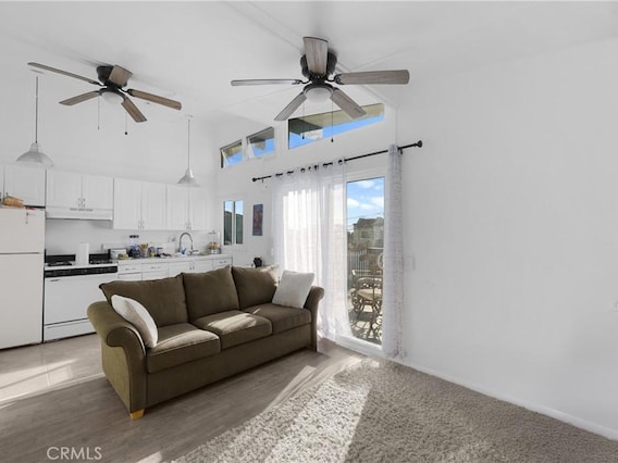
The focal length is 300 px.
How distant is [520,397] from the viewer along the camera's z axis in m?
2.64

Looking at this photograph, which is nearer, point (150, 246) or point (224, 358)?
point (224, 358)

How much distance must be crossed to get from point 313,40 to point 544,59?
1.96 meters

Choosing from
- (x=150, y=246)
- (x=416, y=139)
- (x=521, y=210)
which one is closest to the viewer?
(x=521, y=210)

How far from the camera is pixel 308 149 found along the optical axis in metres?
4.45

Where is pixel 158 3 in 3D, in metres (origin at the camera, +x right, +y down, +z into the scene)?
(-1.08, -1.63, 2.14)

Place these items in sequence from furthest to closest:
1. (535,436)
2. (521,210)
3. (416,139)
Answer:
(416,139) > (521,210) > (535,436)

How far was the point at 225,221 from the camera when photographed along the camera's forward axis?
20.5 ft

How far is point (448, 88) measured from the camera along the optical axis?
3.07 meters

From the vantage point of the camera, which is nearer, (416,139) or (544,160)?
(544,160)

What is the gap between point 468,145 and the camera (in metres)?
2.95

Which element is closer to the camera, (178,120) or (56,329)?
(56,329)

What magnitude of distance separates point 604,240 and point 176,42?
3695mm

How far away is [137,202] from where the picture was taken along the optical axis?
16.8 feet

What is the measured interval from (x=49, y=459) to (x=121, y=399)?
63 cm

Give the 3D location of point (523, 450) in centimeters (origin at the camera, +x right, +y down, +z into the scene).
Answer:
(142, 145, 207)

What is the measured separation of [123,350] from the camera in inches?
89.3

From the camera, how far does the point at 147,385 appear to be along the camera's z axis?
2336 millimetres

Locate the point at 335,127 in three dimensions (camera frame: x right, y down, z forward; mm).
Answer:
(356, -1420, 4176)

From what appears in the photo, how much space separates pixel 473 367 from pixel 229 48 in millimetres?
3643

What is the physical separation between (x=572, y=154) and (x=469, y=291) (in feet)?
4.50

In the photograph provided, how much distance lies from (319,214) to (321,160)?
2.59 feet

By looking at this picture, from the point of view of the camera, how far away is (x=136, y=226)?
16.7 feet
